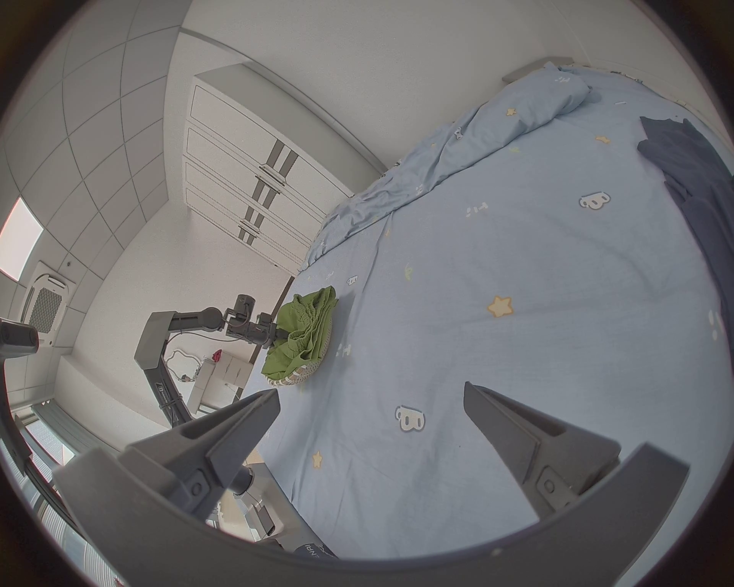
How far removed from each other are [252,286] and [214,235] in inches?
37.53

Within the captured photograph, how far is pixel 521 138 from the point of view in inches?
13.97

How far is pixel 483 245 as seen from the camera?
313 millimetres

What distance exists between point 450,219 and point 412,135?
1349 millimetres

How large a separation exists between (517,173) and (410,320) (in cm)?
39.7

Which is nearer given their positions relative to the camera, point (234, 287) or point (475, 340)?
point (475, 340)

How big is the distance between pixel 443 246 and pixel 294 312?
435 millimetres

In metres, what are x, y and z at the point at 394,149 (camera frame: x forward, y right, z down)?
(1.393, 0.231, -1.188)

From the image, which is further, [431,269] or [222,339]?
[222,339]

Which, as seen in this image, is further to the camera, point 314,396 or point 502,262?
point 314,396

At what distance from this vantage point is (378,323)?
419mm

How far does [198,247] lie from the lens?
2.320 meters

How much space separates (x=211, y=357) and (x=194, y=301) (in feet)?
3.056

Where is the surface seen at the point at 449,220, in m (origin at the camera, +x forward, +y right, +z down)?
(0.423, 0.191, -0.171)

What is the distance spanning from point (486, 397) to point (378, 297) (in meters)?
0.405

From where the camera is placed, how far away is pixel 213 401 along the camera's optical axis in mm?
2397

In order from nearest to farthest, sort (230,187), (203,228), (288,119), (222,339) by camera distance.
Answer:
(288,119) < (230,187) < (203,228) < (222,339)

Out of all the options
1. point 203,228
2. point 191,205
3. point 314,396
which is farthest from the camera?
point 203,228

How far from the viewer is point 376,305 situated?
45.8 centimetres

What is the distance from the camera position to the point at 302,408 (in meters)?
0.454

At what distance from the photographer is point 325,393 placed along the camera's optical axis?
41.9 centimetres

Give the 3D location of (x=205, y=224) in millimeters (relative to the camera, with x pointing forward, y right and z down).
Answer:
(2285, -2328, -1014)

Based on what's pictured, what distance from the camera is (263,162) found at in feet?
3.945
